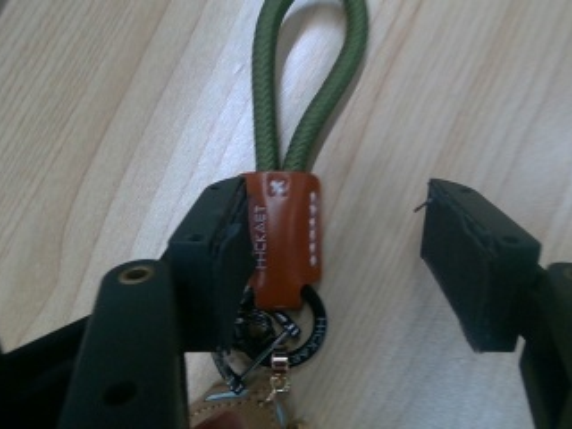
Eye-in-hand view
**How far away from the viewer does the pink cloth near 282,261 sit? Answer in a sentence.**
The camera can't see the pink cloth from here.

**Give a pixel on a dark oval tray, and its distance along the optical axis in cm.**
I can't answer that: there isn't a dark oval tray in the photo.

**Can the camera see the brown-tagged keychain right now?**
yes

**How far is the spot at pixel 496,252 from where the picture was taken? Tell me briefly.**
Somewhere near 7.0 centimeters.

